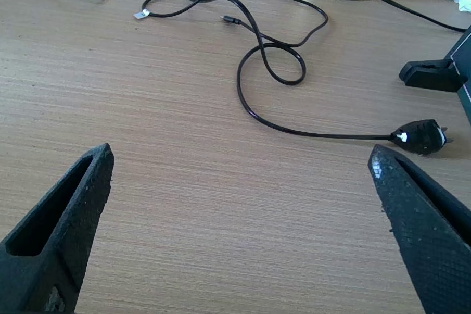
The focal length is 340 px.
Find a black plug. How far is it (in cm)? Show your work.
Position in the image: (418, 137)
Endpoints: (417, 121), (421, 154)
Apparent size = √((421 - 417)² + (154 - 121)²) = 33 px
Physical size ≈ 3.0 cm
Distance from the camera = focal length × physical size / apparent size = 340 × 3.0 / 33 = 30.9 cm
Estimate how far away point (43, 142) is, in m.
0.281
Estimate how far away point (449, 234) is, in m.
0.079
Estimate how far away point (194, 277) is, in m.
0.230
